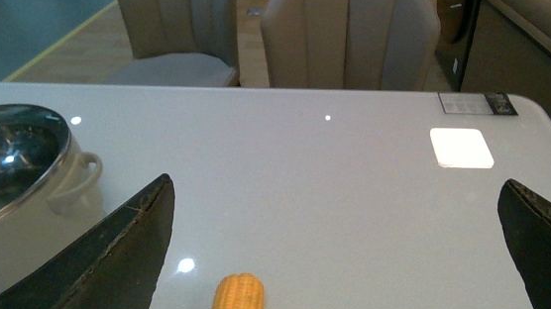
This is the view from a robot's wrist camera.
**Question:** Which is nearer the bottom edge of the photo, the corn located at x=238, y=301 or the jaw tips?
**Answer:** the corn located at x=238, y=301

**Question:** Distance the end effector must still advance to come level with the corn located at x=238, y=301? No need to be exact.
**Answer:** roughly 16 centimeters

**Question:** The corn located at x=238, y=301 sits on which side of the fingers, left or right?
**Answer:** left

